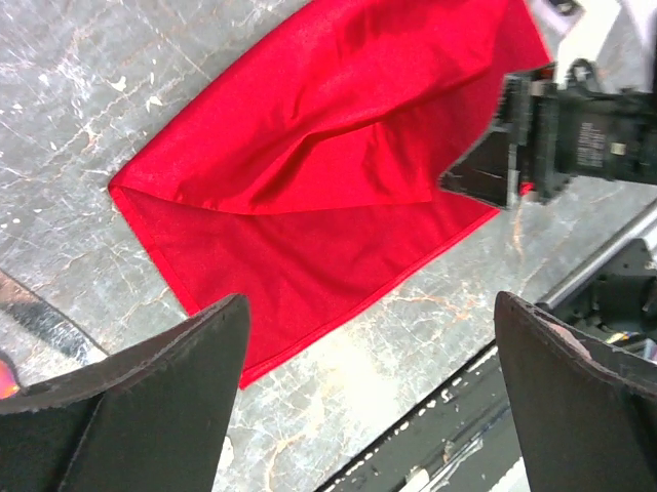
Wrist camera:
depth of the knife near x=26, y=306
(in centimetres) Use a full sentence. The knife near x=26, y=306 has a depth from the camera of 31 cm.
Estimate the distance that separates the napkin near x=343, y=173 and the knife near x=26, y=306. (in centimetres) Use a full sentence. In the real scene, the napkin near x=343, y=173 and the knife near x=26, y=306 are separated by 25 cm, point to point.
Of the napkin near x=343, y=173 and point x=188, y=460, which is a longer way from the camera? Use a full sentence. For the napkin near x=343, y=173 versus point x=188, y=460, the deeper object is the napkin near x=343, y=173.
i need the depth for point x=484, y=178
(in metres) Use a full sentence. The camera sees point x=484, y=178 at a depth of 0.35 m.
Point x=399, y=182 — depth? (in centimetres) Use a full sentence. Point x=399, y=182 lies at roughly 41 cm from the camera.
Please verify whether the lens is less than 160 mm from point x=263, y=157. no
